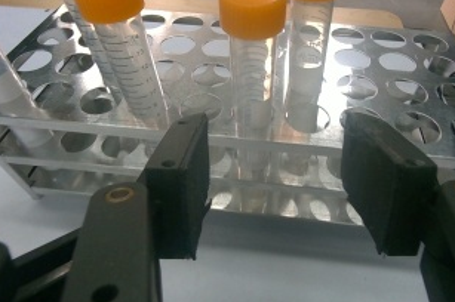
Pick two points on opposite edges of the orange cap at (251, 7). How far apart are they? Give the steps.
Physical size: about 1.9 cm
Edge pixels: (220, 7), (285, 7)
Size in pixels = 285 - 220 = 65 px
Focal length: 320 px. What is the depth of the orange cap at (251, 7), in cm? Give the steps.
Distance = focal length * physical size / size in pixels = 320 * 1.9 / 65 = 9.4 cm
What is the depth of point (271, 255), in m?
0.173
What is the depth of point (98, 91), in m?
0.151
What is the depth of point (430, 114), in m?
0.143
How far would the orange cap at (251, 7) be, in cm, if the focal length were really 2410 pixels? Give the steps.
Distance = focal length * physical size / size in pixels = 2410 * 1.9 / 65 = 70.4 cm
